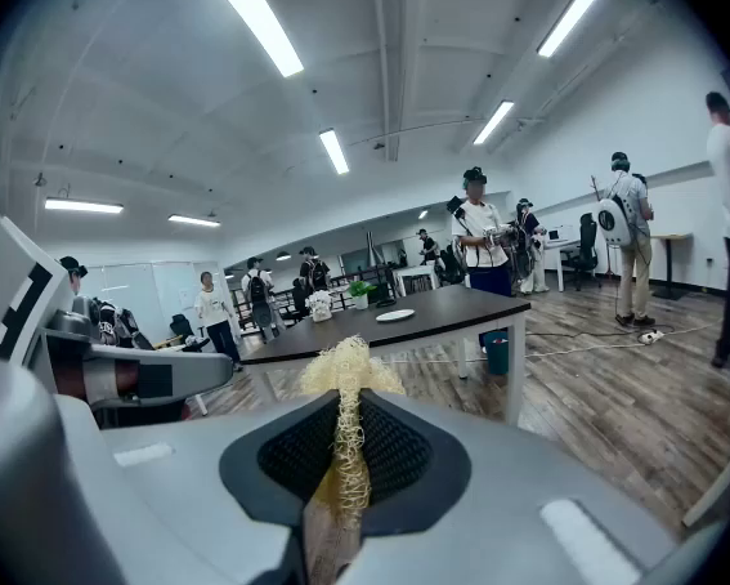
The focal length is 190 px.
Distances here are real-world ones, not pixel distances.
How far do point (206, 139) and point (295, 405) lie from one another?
13.399 ft

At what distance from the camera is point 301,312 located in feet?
13.708

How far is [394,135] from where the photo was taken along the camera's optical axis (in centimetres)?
313.7

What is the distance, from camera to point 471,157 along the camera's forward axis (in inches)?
150.96

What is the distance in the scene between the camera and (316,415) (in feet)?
0.259

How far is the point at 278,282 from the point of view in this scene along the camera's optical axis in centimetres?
498.8

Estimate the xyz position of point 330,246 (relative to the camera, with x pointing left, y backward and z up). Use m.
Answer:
(0.926, -5.116, 1.232)

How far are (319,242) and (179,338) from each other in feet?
13.106

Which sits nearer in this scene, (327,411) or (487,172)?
(327,411)

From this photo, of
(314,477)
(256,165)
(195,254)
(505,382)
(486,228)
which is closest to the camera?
(314,477)

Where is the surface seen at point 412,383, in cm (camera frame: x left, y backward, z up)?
(-39.2, -147.9, -73.4)

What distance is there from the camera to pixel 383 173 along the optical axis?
4.115 metres

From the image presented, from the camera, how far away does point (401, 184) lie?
4173mm

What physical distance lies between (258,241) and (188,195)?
6.672 ft

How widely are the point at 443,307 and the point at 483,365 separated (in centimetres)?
100.4

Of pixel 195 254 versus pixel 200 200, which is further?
pixel 195 254

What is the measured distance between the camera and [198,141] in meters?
2.045

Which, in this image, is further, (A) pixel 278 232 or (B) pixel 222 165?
(A) pixel 278 232

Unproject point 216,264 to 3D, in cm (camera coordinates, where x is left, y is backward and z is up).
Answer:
(429.4, -480.5, 83.3)

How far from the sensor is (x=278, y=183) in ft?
13.175

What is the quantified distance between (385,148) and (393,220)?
189.1 cm

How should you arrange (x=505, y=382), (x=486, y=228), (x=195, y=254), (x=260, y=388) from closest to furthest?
(x=260, y=388) < (x=505, y=382) < (x=486, y=228) < (x=195, y=254)

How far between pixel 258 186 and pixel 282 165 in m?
0.898
